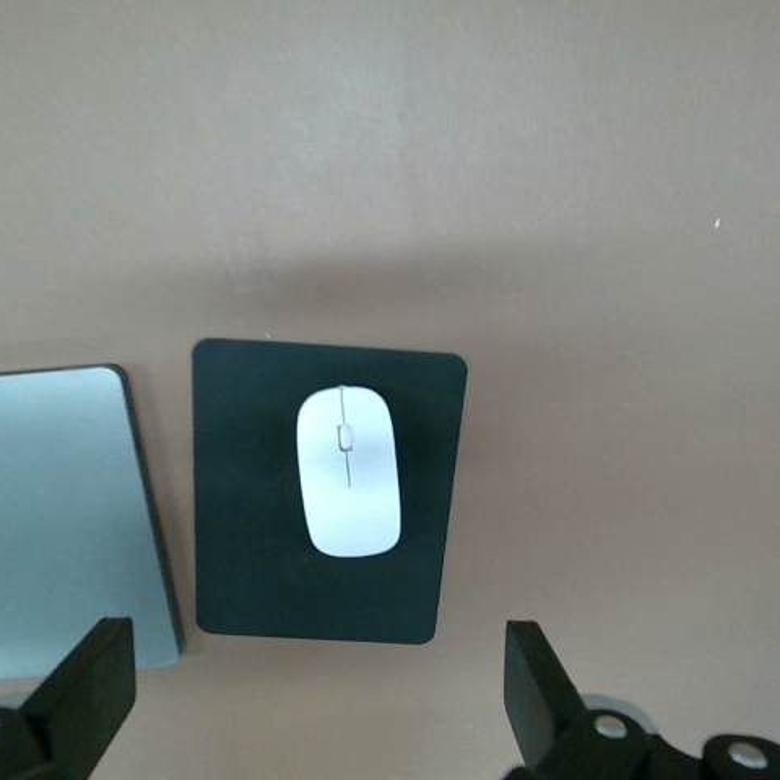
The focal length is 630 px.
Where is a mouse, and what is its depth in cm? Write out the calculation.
Position in the image: (343, 431)
Endpoints: (299, 476), (398, 466)
Size in the image = sqrt((398 - 299)**2 + (476 - 466)**2) = 100 px
Physical size ~ 5.8 cm
Depth = focal length * physical size / size in the image = 630 * 5.8 / 100 = 36.5 cm
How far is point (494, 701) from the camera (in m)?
0.451
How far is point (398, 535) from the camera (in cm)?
40.9
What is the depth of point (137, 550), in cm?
39.5
